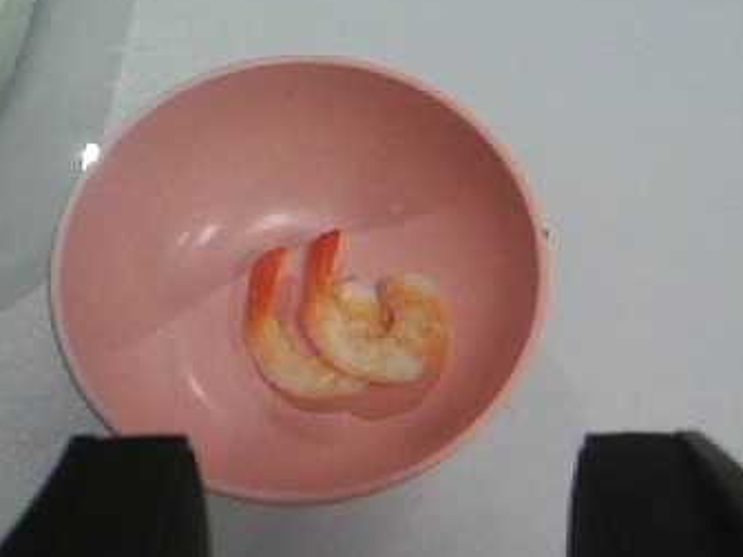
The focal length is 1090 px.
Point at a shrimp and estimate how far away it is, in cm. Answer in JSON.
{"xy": [381, 332], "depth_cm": 33.6}
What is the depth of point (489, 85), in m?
0.398
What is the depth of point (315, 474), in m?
0.313
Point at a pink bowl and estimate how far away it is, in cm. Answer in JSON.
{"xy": [268, 151], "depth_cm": 34.8}
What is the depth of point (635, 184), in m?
0.380
